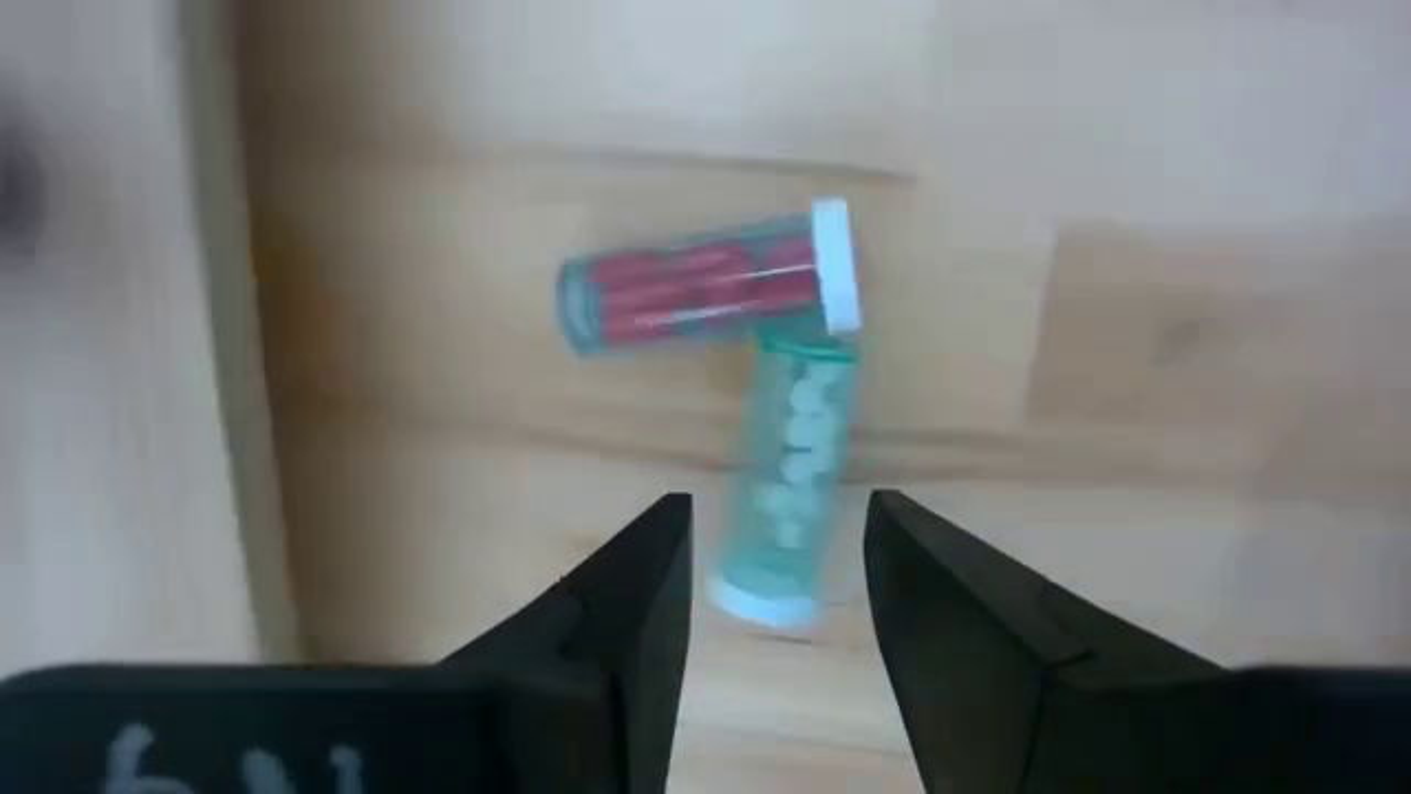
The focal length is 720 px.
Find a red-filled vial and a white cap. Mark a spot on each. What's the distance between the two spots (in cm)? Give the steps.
Red-filled vial: at (693, 287), depth ~ 14.4 cm
White cap: at (834, 256), depth ~ 13.6 cm
Difference in the image plane ~ 2.7 cm
Depth difference = 14.4 - 13.6 = 0.8 cm
Straight-line distance = sqrt(difference in the image plane**2 + depth difference**2) = sqrt(2.7**2 + 0.8**2) = 2.8 cm
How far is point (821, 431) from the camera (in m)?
0.142
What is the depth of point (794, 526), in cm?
14.7
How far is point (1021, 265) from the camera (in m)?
0.151
